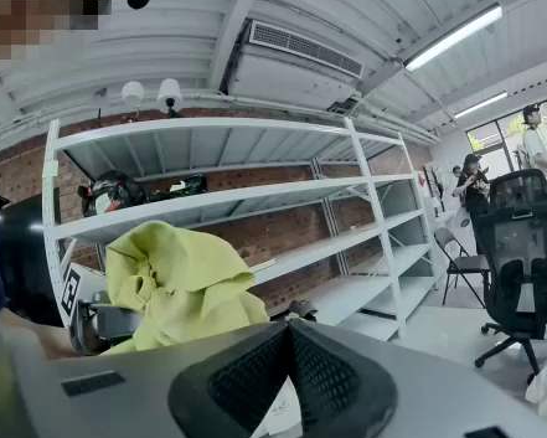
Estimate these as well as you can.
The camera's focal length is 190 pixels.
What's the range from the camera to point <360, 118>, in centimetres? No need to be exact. 229 centimetres
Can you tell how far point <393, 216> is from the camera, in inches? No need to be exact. 79 inches
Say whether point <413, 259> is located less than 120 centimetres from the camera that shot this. no
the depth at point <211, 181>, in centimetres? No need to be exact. 151 centimetres
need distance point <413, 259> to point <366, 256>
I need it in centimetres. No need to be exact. 65 centimetres
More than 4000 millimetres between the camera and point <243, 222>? no
